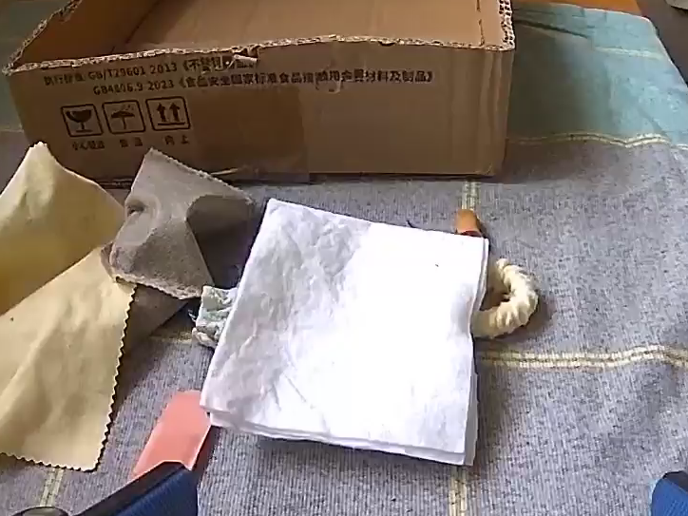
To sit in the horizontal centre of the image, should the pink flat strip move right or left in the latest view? Right
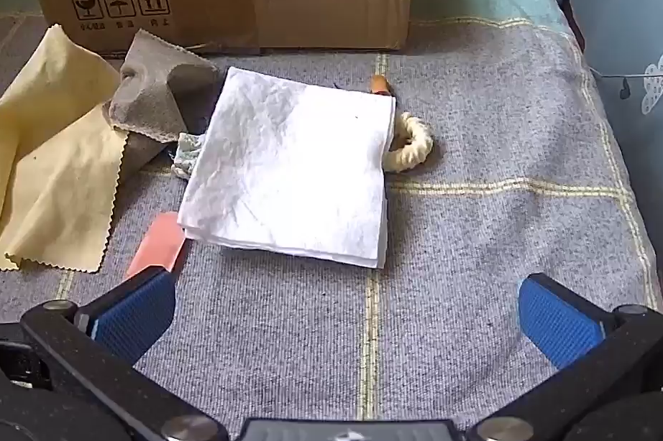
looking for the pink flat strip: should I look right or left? Left
